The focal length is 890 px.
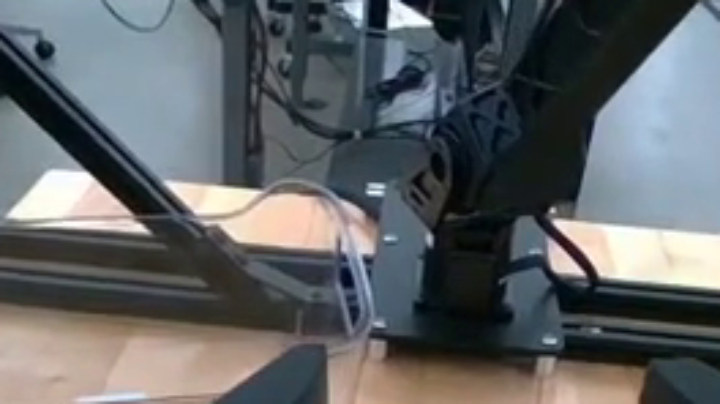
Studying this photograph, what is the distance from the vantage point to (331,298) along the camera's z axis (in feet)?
1.838

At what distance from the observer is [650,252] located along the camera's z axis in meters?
0.695

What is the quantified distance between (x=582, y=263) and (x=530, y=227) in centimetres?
5.2

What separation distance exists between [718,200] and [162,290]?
2493mm

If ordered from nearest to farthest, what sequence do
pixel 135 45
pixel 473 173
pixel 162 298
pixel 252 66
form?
pixel 473 173, pixel 162 298, pixel 252 66, pixel 135 45

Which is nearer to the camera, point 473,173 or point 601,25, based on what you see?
point 601,25

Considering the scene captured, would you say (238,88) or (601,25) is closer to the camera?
(601,25)

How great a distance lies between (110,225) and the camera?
59.8 cm

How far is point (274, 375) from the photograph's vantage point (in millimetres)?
95

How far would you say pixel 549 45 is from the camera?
0.452 metres

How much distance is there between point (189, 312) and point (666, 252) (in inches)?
14.81

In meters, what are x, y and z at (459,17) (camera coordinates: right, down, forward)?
(0.341, -0.622, 3.011)

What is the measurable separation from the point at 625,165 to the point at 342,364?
8.676 ft

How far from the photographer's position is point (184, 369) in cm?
53.8

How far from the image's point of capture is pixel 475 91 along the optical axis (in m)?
0.507

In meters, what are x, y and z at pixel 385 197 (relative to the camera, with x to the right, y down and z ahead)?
(0.021, -0.003, 0.691)

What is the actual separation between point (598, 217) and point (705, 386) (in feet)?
8.432

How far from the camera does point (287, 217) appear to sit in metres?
0.598

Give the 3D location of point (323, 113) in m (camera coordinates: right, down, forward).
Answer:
(-0.116, -0.288, 2.926)

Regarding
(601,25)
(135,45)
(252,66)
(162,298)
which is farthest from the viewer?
(135,45)

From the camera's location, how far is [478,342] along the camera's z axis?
542 millimetres

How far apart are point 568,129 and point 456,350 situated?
0.159 metres

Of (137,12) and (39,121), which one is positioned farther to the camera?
(137,12)
